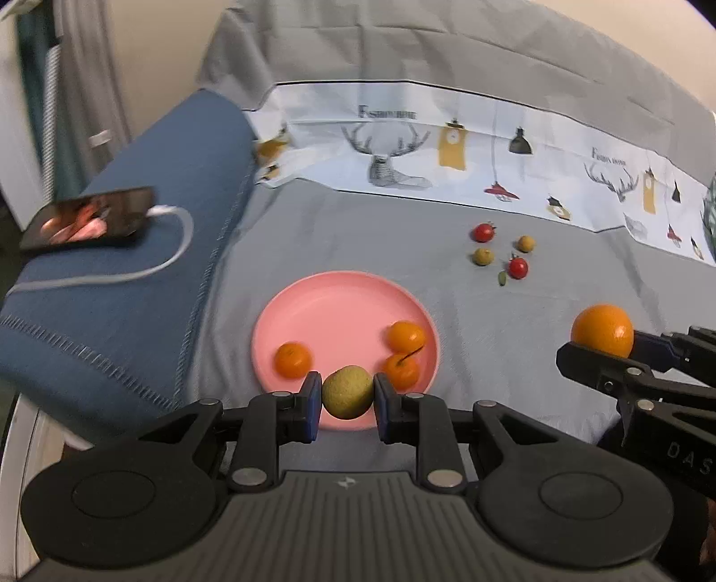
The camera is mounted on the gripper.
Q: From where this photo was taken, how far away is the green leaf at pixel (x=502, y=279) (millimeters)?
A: Roughly 457 millimeters from the viewpoint.
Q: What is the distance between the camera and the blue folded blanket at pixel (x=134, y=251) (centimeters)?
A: That's 25.2 centimeters.
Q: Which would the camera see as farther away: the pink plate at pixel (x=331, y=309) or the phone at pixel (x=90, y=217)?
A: It would be the pink plate.
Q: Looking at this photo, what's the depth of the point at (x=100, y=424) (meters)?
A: About 0.185 meters.
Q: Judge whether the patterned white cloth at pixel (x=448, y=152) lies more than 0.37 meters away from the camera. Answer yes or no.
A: Yes
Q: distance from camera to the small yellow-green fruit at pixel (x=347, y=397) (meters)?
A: Depth: 0.129 meters.
